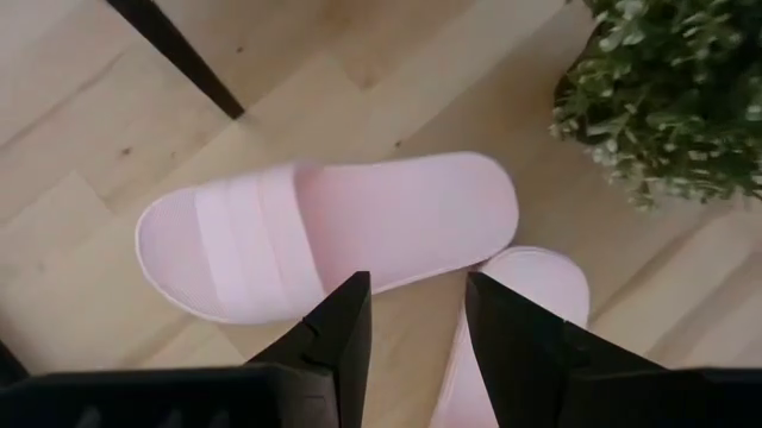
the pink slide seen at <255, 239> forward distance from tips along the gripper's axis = 4.1 inches.
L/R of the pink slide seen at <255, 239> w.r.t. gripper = Left.
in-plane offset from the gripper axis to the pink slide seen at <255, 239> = 3.3 inches left, then 1.2 inches down.
